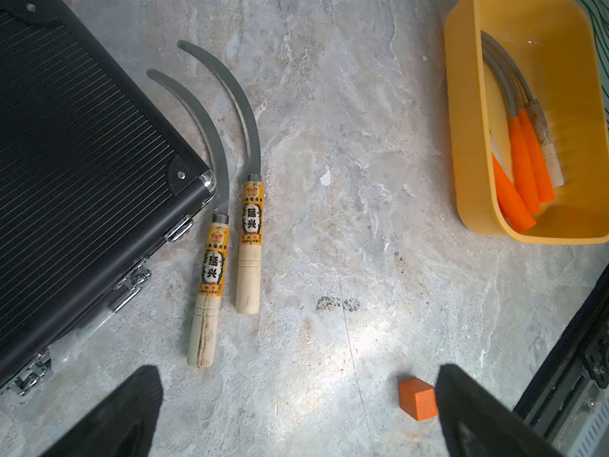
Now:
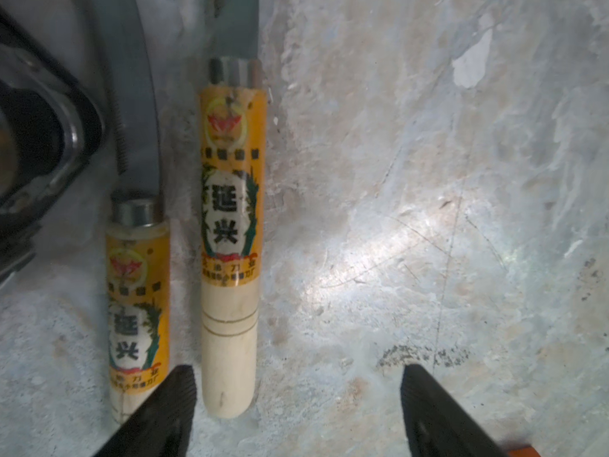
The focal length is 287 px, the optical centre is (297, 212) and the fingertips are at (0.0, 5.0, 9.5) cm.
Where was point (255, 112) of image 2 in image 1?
[261, 188]
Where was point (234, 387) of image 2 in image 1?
[252, 293]
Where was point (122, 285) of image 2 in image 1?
[215, 243]
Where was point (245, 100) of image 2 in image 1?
[258, 184]
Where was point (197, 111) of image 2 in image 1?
[240, 191]
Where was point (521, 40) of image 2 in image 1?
[339, 172]
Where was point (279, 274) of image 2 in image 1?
[267, 255]
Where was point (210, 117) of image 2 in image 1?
[248, 189]
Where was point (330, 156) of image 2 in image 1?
[283, 207]
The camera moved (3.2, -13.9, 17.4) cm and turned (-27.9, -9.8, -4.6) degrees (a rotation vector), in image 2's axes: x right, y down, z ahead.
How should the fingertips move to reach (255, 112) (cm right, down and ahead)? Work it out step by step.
Same point in image 1: (261, 188)
Lens distortion: small
With the camera's turn undone = (261, 188) rotated by (27.9, 9.8, 4.6) degrees = (318, 27)
Parallax in y = 27 − 112 = -85 px
Pixels from centre = 27 − 212 = -185 px
Depth = (focal length × move down − pixels from centre × move ahead) / parallax = (287 × (-13.9) − (-185) × 17.4) / (-85) = (-3989.3 − (-3219)) / (-85) = -770.3 / (-85) = 9.1 cm
Right of the camera ≈ -1.3 cm
Down from the camera ≈ -2.9 cm
Offset = (right, down, depth) − fingertips = (-1.3, -2.9, 9.1) − (0.0, 5.0, 9.5) = (-1.3, -7.9, -0.4) cm
Would closing now pinch that exact spot? no
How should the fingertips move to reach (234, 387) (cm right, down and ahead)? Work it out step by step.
Same point in image 1: (252, 293)
Lens distortion: small
With the camera's turn undone = (252, 293) rotated by (27.9, 9.8, 4.6) degrees = (302, 148)
Parallax in y = 148 − 387 = -239 px
Pixels from centre = 148 − 212 = -64 px
Depth = (focal length × move down − pixels from centre × move ahead) / parallax = (287 × (-13.9) − (-64) × 17.4) / (-239) = (-3989.3 − (-1113.6)) / (-239) = -2875.7 / (-239) = 12.0 cm
Right of the camera ≈ -2.7 cm
Down from the camera ≈ 6.8 cm
Offset = (right, down, depth) − fingertips = (-2.7, 6.8, 12.0) − (0.0, 5.0, 9.5) = (-2.7, 1.8, 2.5) cm
Would closing now pinch that exact spot? no
